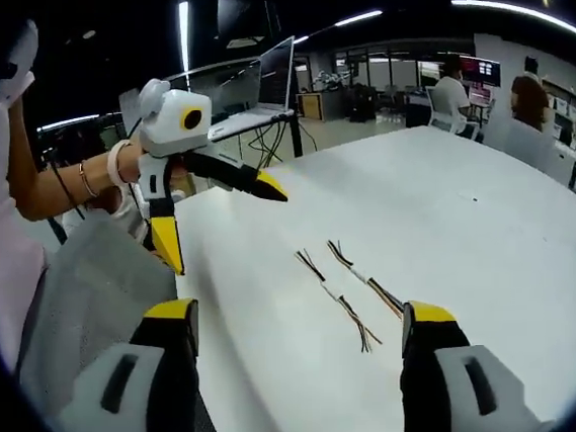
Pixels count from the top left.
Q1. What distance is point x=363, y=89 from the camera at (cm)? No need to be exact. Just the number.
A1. 418

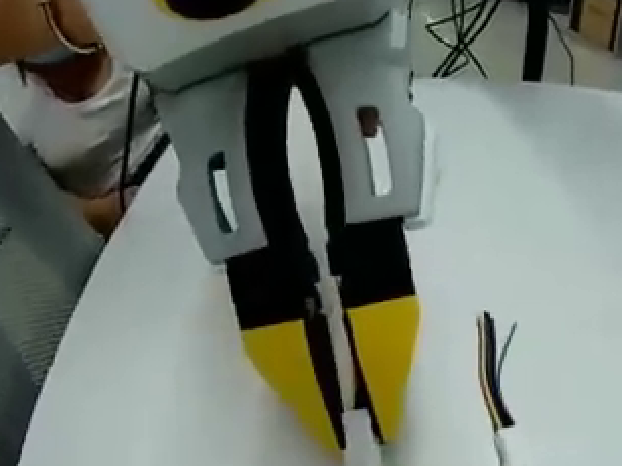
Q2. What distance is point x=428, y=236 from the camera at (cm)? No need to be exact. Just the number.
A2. 26

